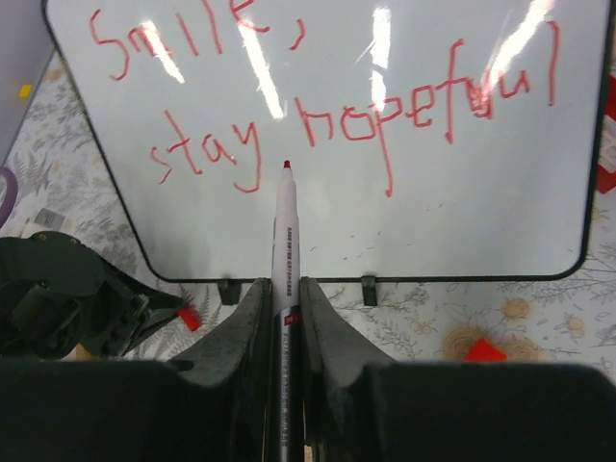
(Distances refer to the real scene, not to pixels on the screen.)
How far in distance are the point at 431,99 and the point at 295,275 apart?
21.9 centimetres

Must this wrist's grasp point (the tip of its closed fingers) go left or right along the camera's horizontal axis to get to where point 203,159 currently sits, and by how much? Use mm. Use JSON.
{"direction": "left", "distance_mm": 87}

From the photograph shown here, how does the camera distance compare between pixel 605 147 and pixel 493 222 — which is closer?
pixel 493 222

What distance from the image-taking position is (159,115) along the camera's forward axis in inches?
14.41

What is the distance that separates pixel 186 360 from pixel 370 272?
12.77 inches

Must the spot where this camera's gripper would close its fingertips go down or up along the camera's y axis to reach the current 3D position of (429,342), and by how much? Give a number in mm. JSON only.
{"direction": "down", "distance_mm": 82}

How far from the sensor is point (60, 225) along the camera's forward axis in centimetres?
57.9

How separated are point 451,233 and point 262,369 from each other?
0.960 ft

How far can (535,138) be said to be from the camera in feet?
0.983

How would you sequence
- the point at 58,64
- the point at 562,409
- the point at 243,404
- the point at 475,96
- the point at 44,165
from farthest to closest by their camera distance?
the point at 58,64, the point at 44,165, the point at 475,96, the point at 243,404, the point at 562,409

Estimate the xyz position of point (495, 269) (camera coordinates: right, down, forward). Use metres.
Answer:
(0.157, 0.032, 0.356)

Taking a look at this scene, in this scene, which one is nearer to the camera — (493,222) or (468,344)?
(493,222)

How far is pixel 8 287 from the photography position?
24.0 centimetres

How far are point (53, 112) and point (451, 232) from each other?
0.654 meters

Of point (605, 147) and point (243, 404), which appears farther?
point (605, 147)

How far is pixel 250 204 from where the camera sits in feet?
1.271

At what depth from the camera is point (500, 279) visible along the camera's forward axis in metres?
0.358

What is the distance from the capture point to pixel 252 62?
1.060ft

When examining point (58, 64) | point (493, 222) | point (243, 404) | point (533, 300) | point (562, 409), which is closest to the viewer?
point (562, 409)

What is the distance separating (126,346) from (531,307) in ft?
1.216

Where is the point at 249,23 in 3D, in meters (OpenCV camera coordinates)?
(-0.044, -0.155, 0.310)

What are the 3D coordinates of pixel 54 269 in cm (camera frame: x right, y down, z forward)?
(-16.5, 2.5, 26.0)

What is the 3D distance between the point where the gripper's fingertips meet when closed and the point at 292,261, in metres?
0.011

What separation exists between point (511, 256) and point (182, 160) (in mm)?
299

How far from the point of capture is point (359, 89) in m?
0.314

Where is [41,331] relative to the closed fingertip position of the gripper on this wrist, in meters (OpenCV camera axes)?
(-0.174, 0.049, 0.124)

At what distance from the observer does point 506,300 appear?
375 millimetres
